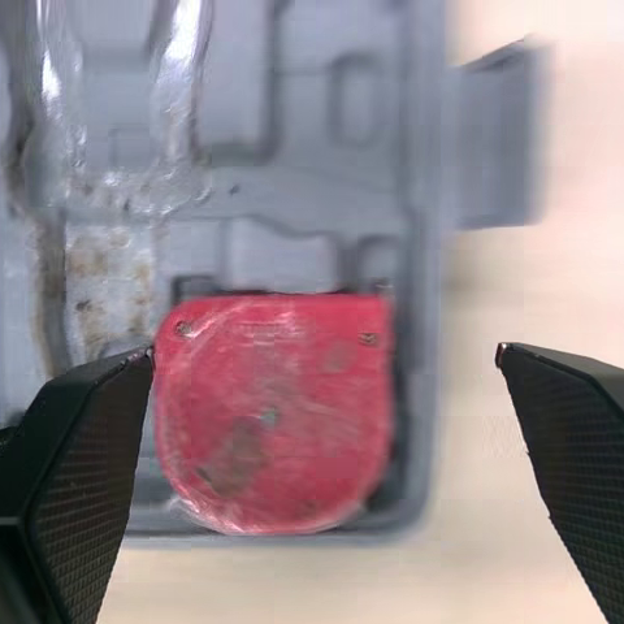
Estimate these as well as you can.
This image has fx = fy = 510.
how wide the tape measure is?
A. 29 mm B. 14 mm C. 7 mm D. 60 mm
D
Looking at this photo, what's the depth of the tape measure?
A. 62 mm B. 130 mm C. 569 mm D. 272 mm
B
